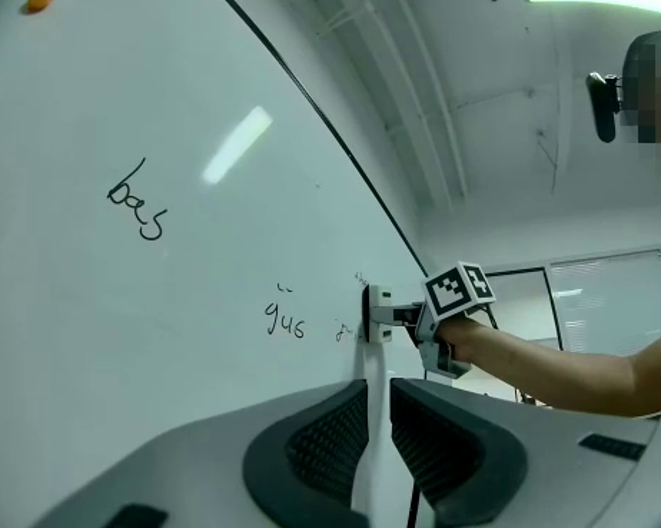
1. The surface at (524,163) nearer to the lens than the surface at (308,289)? Answer yes or no.
no
2. Is the surface at (243,203) in excess of 50 cm from the lens? Answer yes or no.
no
3. Guess how far the surface at (334,136) is from the lens. I need it in centimetres.
40.8
4. Of the surface at (454,93) and the surface at (284,126), which one is farther from the camera?
surface at (454,93)
5. Say how far the surface at (524,163) is from the surface at (441,339). I need it in centimetres.
275.7
6. What distance is the surface at (441,339) from the camera at? I need it in centimetres.
26.9
7. So how far is the surface at (454,93) from the surface at (243,203)? I need it in centimetres.
229.3
